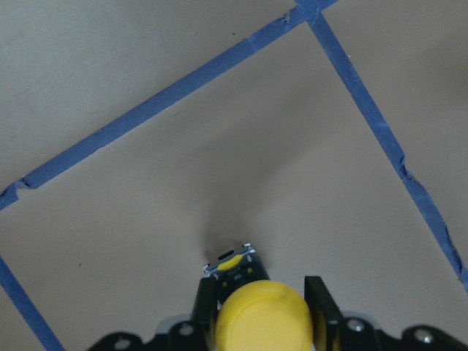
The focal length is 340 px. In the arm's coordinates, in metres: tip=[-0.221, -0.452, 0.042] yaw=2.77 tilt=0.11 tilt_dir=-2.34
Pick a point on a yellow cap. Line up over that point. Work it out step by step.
Yellow cap: at (264, 316)
Where the gripper would land: (260, 298)
Error right in the picture ≈ -0.001 m
Error up in the picture ≈ 0.002 m
Picture right, in the arm's axes = (cos(yaw), sin(yaw)) = (cos(2.77), sin(2.77)) = (-0.932, 0.363)
Picture up, in the arm's axes = (-sin(yaw), cos(yaw)) = (-0.363, -0.932)
Move = error right * picture right + error up * picture up = -0.001 * (-0.932, 0.363) + 0.002 * (-0.363, -0.932) = (0.000, -0.002) m
New position = tip + move = (-0.221, -0.452) + (0.000, -0.002) = (-0.221, -0.454) m
Length of the move = sqrt(0.000^2 + (-0.002)^2) = 0.002 m
Already lined up (within 0.02 m)? 0.002 < 0.02, so yes
